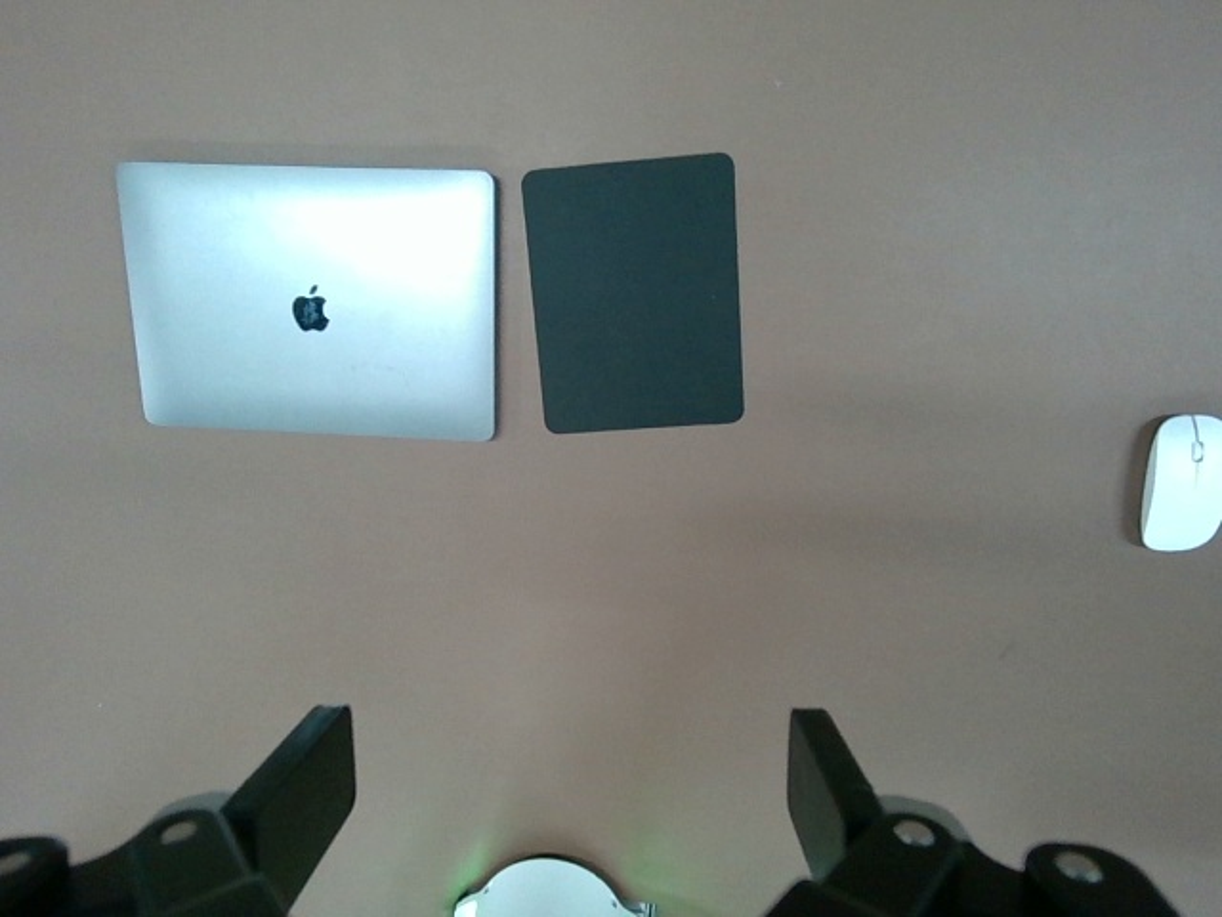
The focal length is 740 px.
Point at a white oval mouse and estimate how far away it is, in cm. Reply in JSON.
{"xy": [1180, 484], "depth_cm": 57.6}
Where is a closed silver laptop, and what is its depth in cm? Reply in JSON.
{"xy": [308, 297], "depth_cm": 59.4}
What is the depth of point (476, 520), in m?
0.638
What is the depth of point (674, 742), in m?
0.678
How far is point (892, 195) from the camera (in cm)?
56.0
